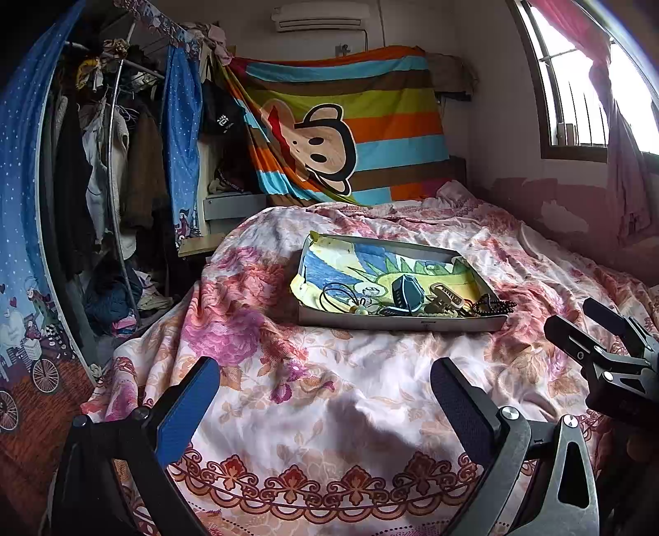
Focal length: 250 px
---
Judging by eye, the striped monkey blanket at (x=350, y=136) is 1523 mm from the camera.
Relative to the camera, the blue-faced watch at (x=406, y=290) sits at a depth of 375 mm.
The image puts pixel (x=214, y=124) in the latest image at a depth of 1081 mm.
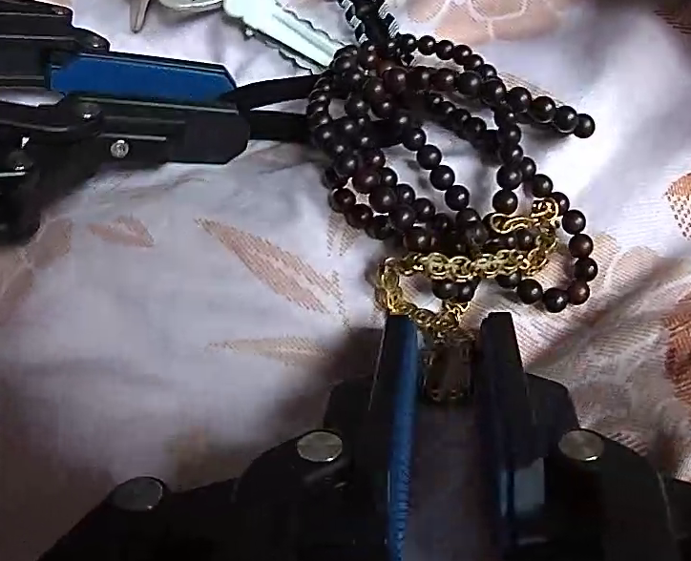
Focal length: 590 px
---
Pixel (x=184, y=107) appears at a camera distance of 150 mm.
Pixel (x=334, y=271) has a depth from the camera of 131 mm.
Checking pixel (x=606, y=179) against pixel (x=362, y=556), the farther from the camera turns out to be pixel (x=606, y=179).
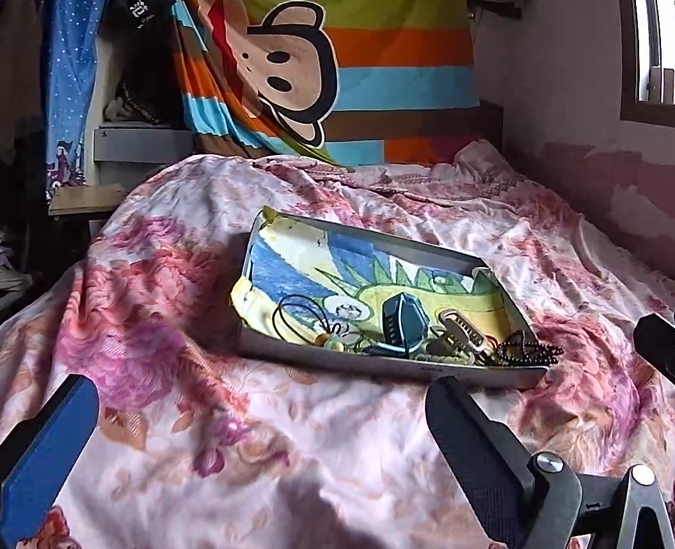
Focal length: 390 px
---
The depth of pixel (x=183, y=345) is 308 mm.
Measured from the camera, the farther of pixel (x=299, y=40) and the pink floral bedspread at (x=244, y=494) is pixel (x=299, y=40).
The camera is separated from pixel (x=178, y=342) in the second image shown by 119 mm.
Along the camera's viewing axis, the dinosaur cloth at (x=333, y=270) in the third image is 511 mm out.
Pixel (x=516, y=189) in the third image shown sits 1512 mm from the camera.
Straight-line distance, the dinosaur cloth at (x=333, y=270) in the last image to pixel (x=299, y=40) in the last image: 1426 mm.
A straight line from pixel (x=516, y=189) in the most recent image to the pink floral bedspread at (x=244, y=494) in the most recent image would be 1614 mm long.
